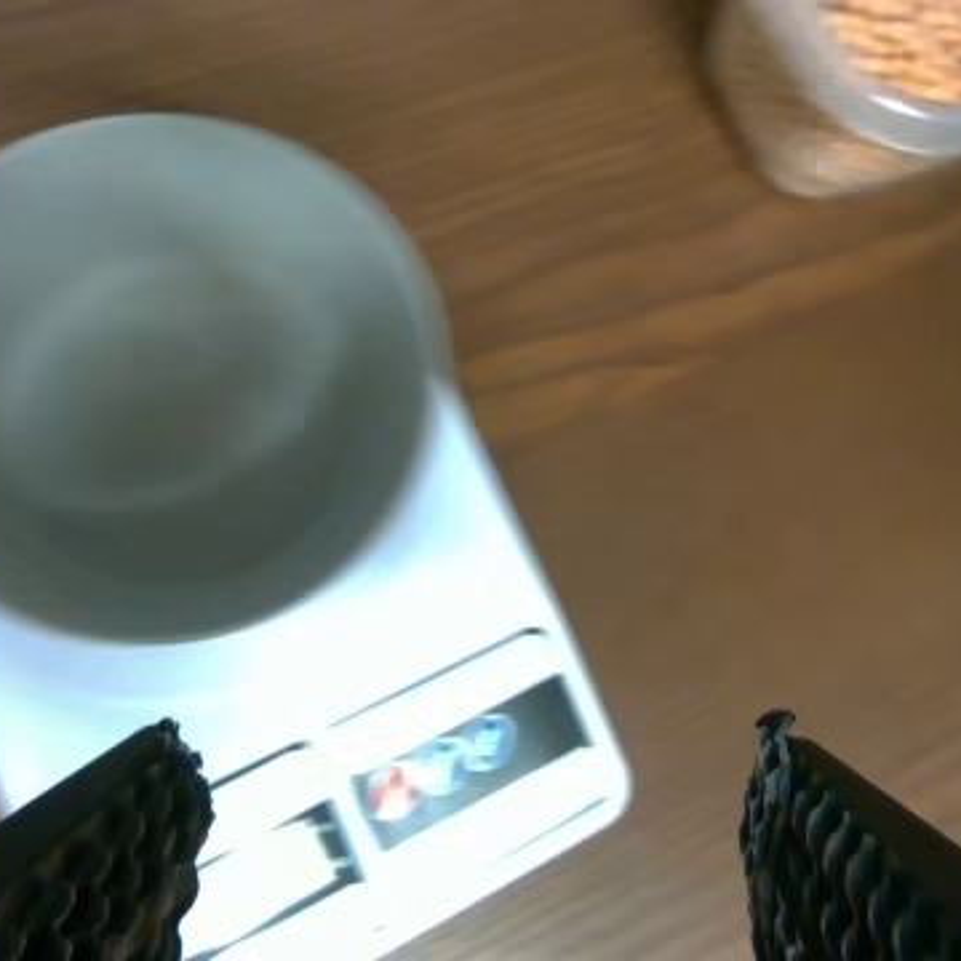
Q: In the gripper's frame, what is the left/right and up/down move toward the white scale at [377, 831]? Give it in metres. Use signs: + is left and up.
A: (0.027, -0.116)
Q: How far forward is the white scale at [377, 831], measured from the fingertips along where the gripper points? Give it in metres.
A: 0.098
